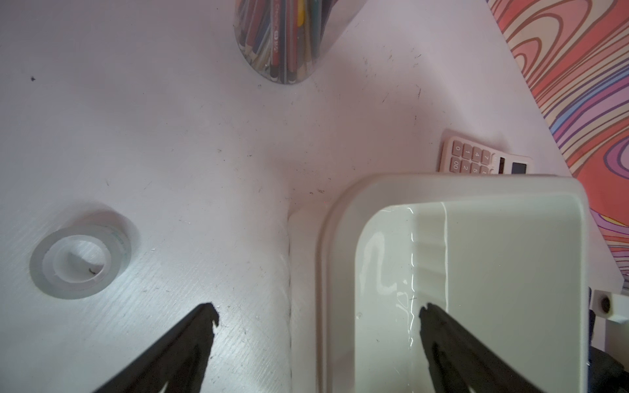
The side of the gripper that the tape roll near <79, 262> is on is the left.
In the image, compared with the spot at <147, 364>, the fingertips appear higher.
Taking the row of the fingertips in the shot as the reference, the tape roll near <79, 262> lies above it.
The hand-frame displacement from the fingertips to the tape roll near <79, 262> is 17 centimetres to the left, 3 centimetres down and 6 centimetres forward.
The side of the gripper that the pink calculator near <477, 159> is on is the right.
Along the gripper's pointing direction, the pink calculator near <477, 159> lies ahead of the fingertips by 23 centimetres.
